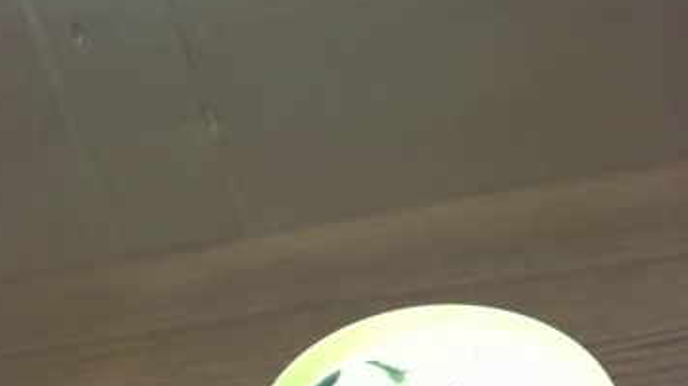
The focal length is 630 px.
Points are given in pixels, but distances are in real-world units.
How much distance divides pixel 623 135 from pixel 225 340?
40.5 centimetres

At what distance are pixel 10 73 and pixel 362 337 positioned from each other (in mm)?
445

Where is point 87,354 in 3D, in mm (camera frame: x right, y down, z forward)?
(-212, 133, 497)

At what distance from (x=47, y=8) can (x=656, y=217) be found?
55.9 cm

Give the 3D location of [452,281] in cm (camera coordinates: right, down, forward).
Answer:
(8.3, 6.9, 48.2)

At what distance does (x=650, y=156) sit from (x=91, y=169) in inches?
21.53

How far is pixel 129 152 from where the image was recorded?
0.624m

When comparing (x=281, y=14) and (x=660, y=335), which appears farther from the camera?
(x=281, y=14)

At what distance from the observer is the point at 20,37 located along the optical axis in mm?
584

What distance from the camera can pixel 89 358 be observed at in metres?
0.490

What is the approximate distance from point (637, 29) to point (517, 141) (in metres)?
0.134

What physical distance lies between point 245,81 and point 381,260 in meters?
0.211

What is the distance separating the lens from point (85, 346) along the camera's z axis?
1.665 feet

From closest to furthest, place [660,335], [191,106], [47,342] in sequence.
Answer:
1. [660,335]
2. [47,342]
3. [191,106]

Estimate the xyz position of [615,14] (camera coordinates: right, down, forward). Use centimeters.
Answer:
(23.0, -15.1, 55.0)

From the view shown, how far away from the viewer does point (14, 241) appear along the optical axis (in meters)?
0.666

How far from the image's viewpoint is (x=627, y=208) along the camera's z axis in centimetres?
53.1

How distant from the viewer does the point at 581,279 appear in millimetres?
448

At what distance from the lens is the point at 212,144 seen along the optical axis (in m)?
0.617

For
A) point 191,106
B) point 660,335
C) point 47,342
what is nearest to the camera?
point 660,335

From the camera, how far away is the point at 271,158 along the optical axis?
0.620 m

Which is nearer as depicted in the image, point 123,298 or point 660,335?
point 660,335
